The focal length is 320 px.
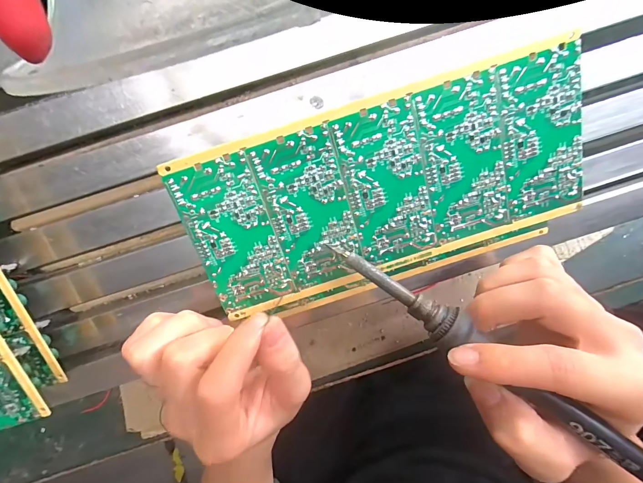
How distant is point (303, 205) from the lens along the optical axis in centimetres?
17.6

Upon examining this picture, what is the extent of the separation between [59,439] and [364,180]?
344 millimetres

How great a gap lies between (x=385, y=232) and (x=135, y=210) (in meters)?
0.165

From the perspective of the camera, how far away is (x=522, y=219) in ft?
0.621

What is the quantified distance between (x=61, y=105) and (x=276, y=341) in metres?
0.192

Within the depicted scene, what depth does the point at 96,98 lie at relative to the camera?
0.194 meters

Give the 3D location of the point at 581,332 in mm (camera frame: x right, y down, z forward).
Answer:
(123, 43, 153)

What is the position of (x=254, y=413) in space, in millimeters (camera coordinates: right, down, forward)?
(-38, 96, 181)

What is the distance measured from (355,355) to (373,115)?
20.0 centimetres

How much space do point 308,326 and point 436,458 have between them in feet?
0.808

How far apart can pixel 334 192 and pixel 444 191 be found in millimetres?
62

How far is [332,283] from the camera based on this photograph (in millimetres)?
194

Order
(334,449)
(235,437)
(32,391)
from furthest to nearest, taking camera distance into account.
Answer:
1. (334,449)
2. (32,391)
3. (235,437)

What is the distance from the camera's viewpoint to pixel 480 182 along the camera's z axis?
180 millimetres

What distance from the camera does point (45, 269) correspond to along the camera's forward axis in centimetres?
23.2

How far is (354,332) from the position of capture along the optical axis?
281 millimetres

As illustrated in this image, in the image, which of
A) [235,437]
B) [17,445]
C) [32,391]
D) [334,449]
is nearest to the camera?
[235,437]

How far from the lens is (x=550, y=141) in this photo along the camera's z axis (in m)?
0.175

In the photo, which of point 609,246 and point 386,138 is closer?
point 386,138

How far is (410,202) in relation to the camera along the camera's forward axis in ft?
0.594

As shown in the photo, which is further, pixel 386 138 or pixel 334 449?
pixel 334 449

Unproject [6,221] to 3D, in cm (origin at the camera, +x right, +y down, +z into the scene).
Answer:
(-20.8, -1.3, 21.3)

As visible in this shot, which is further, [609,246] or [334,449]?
[334,449]
